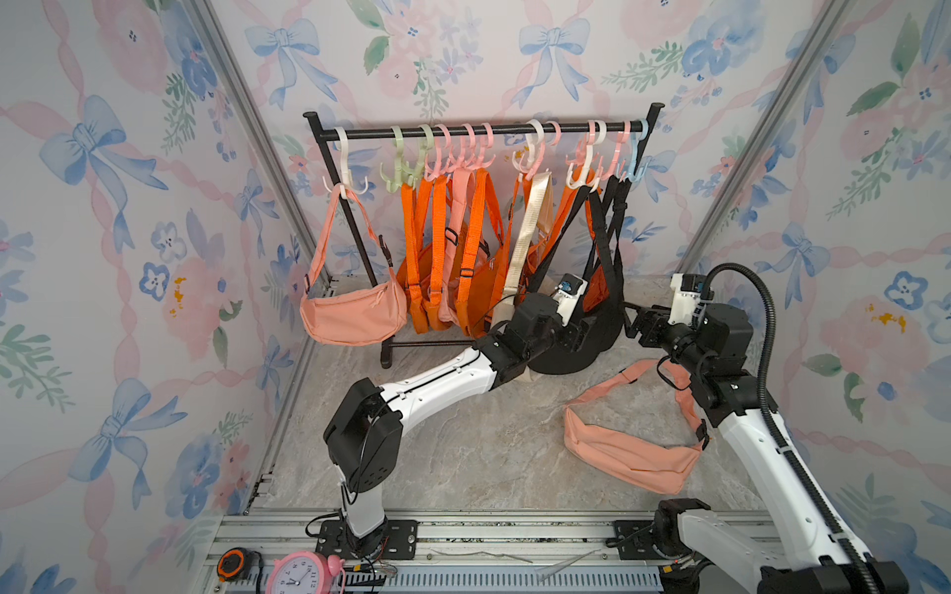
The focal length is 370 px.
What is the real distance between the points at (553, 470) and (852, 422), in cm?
56.1
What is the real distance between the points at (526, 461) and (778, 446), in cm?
51.1
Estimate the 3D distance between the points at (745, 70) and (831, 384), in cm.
67.8
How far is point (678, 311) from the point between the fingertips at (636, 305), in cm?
10.6
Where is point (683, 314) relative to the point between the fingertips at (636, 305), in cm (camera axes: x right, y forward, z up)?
4.0, -10.0, -2.0
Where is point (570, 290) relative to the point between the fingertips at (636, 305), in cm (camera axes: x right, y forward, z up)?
-15.6, -9.1, 2.3
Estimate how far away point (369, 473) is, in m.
0.463
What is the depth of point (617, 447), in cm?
84.1
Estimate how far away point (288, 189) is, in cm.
99.0
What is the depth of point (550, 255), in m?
0.819
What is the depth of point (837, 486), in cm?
70.6
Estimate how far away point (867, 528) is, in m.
0.661
